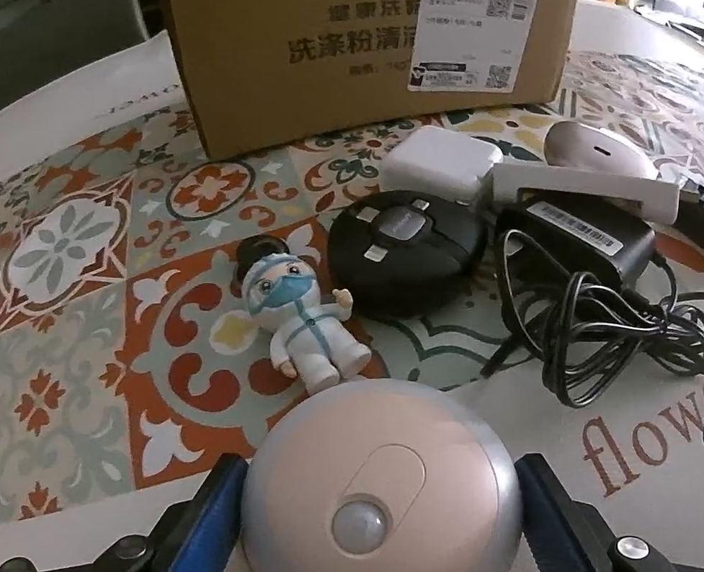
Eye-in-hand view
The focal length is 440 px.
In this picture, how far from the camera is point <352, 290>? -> About 14.8 centimetres.
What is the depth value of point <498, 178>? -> About 16.1 centimetres.
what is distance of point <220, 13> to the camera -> About 17.6 centimetres.
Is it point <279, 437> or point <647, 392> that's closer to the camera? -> Point <279, 437>.
